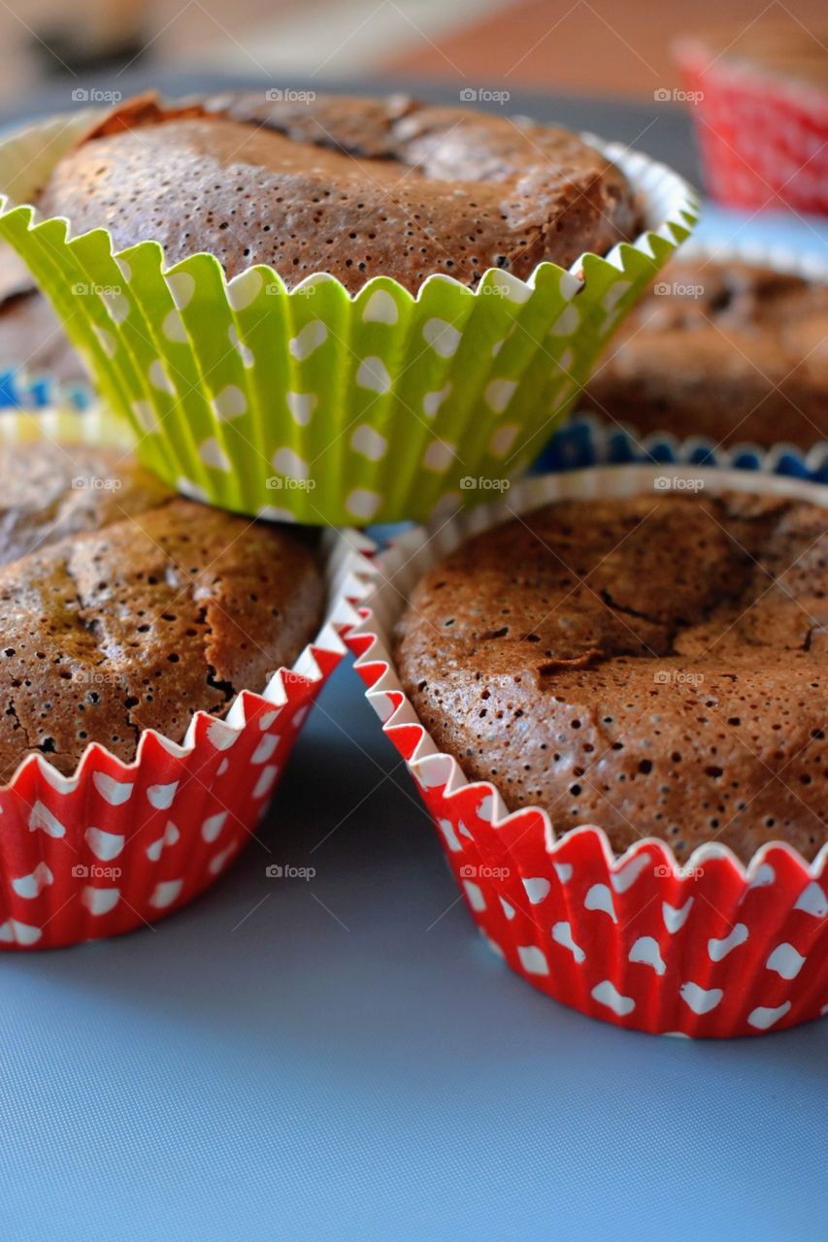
Input: Tell me the distance from the viewpoint to the chocolate muffin located at column 342, row 186. (Unit: cm) Roughly is fine.
Output: 20
Input: Tell me the distance from the viewpoint to point column 623, row 969. (Unit: cm) Roughly is fine.
Output: 19
Input: Tell me the distance from the viewpoint to the red polka dot cupcake liner located at column 575, row 878. (Unit: cm) Roughly is fine.
Output: 18
Input: Tell me the distance from the viewpoint to point column 186, row 392. (Unit: cm) Roughly is fine.
Output: 21
Input: Tell me the distance from the viewpoint to point column 231, row 940. (Unit: cm) Roughly is fine.
Output: 20
Input: Tell me the distance from the viewpoint to point column 450, row 681. (Unit: cm) Roughly is fine.
Output: 20
Input: If you stretched a string from the red polka dot cupcake liner located at column 575, row 878 straight to the chocolate muffin located at column 342, row 186, how long would it be (cm)? Roughly is fine.
Output: 7
